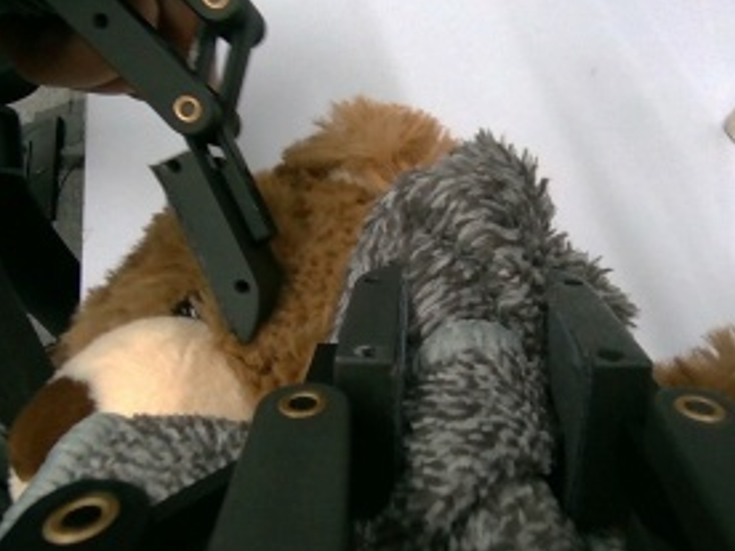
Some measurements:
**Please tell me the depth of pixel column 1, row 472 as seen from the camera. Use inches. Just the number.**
12.5

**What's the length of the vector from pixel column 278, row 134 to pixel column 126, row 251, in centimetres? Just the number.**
8.9

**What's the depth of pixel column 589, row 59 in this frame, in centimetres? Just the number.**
26.8

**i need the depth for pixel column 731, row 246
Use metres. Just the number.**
0.211

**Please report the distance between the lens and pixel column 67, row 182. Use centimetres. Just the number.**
129.8

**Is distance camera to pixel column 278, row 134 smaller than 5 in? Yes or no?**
no

